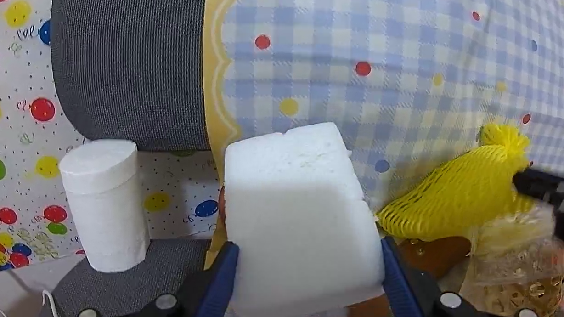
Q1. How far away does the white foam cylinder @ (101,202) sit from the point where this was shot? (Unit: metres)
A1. 0.178 m.

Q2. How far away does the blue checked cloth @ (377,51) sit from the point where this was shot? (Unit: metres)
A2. 0.212 m.

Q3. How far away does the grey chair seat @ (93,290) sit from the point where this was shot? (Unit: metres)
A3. 0.183 m.

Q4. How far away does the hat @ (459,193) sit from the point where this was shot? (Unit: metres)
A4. 0.228 m.

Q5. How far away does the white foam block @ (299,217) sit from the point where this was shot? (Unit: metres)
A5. 0.125 m.

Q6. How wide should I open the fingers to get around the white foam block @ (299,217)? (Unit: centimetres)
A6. 6.5 cm.

